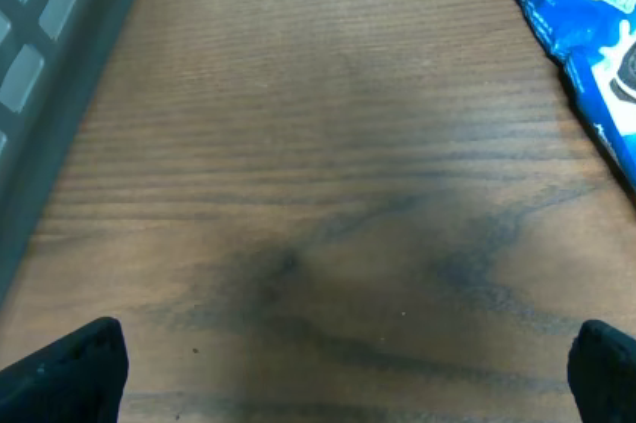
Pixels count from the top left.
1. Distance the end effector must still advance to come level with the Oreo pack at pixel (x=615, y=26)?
roughly 130 millimeters
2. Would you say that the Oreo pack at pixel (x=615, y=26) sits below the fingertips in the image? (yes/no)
no
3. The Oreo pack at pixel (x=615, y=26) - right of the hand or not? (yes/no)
yes
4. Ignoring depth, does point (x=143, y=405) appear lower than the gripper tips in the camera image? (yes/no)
yes
